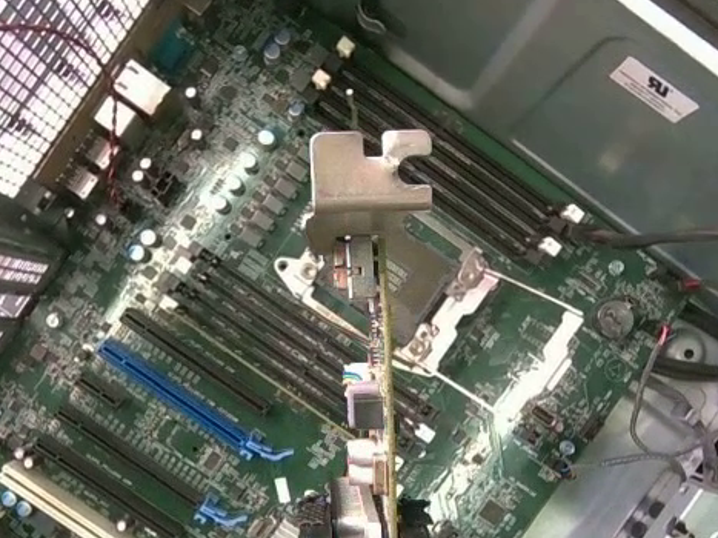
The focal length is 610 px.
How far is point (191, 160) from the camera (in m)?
0.315
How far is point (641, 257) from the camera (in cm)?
32.4
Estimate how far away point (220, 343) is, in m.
0.310
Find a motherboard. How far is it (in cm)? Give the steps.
Location: (149, 434)
Endpoints: (63, 215), (539, 510)
Size in the image = √((539 - 63)² + (510 - 215)²) = 560 px
Real size ≈ 29.6 cm
Distance = focal length · real size / size in the image = 610 · 29.6 / 560 = 32.2 cm
